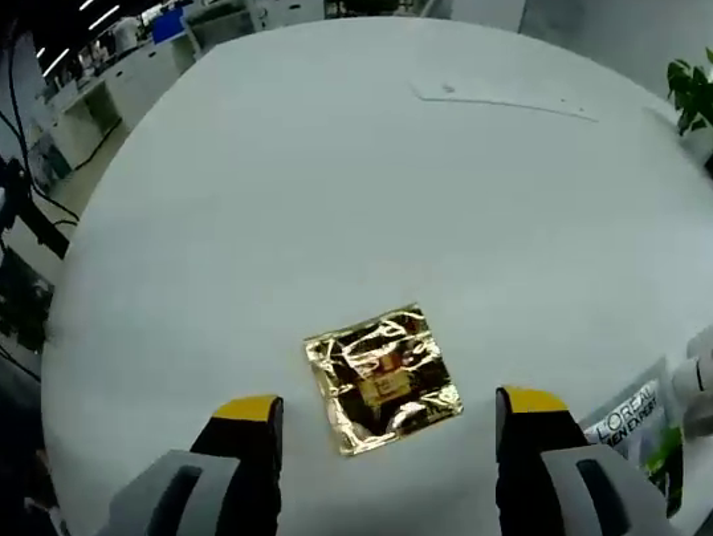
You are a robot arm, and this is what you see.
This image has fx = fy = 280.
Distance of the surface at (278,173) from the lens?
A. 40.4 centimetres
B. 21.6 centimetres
B
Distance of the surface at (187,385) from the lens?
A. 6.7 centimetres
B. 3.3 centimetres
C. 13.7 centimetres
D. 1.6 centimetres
C
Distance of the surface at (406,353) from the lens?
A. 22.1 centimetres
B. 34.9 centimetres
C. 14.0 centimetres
C
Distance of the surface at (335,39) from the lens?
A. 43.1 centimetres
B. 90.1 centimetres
A
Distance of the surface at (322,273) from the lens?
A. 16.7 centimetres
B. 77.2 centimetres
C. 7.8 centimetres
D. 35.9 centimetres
A
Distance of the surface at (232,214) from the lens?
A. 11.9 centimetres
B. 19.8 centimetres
B
